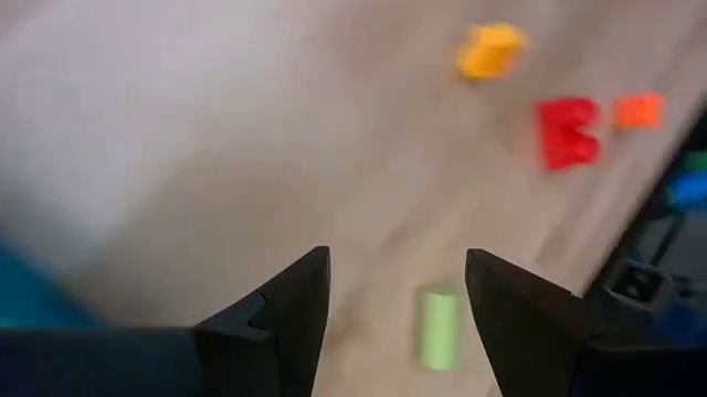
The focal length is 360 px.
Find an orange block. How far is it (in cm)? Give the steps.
Location: (639, 108)
Edge pixels: (638, 95), (639, 127)
Size in the image = √((639 − 638)² + (127 − 95)²) = 32 px
True size ≈ 3.3 cm
Depth = focal length × true size / size in the image = 360 × 3.3 / 32 = 37.1 cm
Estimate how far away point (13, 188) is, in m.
0.177
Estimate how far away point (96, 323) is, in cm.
19.7
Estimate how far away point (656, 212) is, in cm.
41.5
